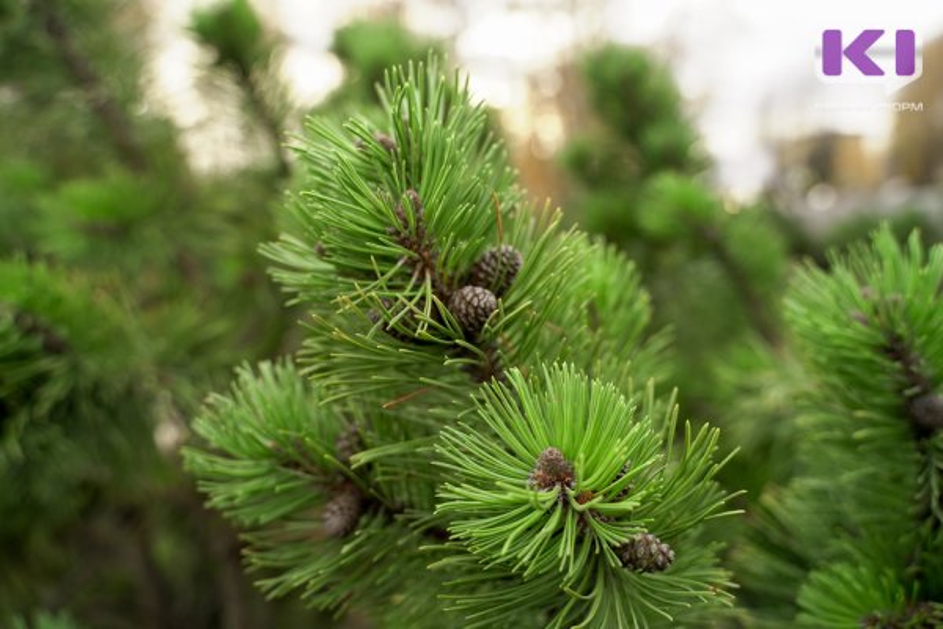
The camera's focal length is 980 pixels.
the small brown pine cone located at (497, 269) width, estimated: 2.2cm
